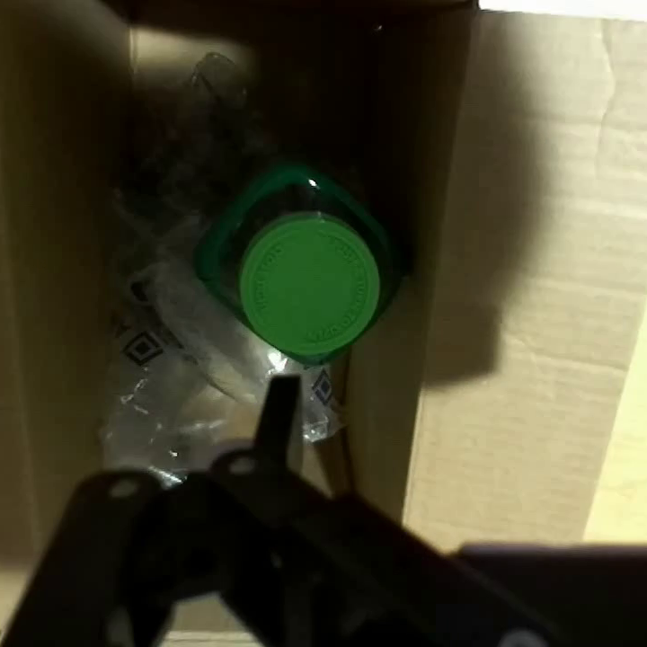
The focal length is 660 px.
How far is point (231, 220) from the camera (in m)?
0.286
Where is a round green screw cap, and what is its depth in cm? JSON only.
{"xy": [311, 281], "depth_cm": 26.8}
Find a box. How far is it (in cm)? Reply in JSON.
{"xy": [515, 122], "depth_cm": 24.4}
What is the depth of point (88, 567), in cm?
8.9
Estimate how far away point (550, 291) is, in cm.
26.5
